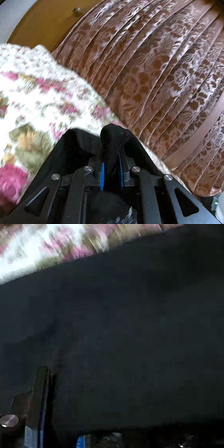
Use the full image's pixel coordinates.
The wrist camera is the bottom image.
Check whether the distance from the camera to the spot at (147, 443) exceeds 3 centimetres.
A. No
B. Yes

B

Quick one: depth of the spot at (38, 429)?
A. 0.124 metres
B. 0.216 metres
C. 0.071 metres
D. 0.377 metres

C

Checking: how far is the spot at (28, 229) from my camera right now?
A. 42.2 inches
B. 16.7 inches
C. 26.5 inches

B

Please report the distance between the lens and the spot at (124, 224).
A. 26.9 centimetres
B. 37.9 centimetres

A

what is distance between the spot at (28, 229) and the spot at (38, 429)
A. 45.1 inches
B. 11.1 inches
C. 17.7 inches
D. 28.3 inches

C

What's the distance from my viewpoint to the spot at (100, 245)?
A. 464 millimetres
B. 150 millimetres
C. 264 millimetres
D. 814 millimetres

C

